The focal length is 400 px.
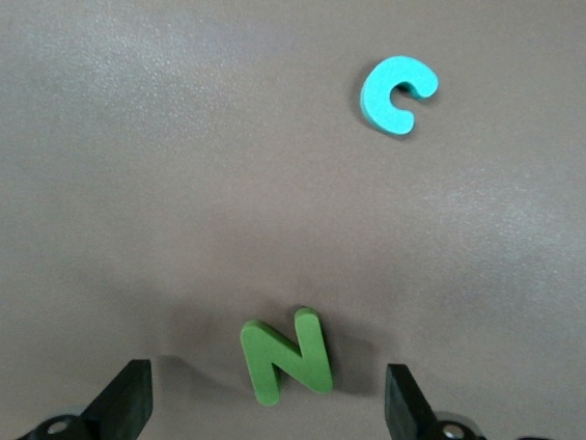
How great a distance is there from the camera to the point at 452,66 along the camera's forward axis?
0.141 m

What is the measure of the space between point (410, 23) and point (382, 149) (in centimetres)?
4.4

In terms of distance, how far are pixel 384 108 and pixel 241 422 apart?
13.0 cm

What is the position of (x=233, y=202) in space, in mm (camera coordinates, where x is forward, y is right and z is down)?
(147, -21, -6)

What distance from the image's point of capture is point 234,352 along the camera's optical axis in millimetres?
154

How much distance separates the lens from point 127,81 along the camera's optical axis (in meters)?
0.143

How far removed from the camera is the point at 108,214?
14.8cm

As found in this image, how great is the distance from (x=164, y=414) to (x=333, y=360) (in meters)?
0.071

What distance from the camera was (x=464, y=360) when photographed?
15.3 cm

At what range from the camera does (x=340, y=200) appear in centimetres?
14.6

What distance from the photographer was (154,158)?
145 millimetres

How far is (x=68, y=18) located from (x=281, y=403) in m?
0.161

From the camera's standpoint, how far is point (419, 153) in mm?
144

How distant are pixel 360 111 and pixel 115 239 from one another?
0.101 metres

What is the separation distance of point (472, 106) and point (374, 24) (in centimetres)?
4.5

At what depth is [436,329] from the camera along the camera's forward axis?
151 millimetres

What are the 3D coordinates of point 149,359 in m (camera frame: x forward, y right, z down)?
(0.152, -0.055, 0.054)

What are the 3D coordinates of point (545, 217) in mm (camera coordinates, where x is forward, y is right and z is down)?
(146, 93, -1)
